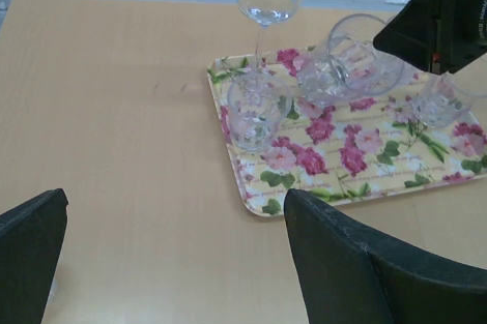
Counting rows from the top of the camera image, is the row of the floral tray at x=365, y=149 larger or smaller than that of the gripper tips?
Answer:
smaller
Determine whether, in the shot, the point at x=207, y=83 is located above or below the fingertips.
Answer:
above
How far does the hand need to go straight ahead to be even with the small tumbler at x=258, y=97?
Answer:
approx. 26.7 cm
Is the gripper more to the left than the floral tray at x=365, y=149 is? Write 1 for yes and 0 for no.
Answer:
1
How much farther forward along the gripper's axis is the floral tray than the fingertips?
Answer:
approx. 20.8 cm
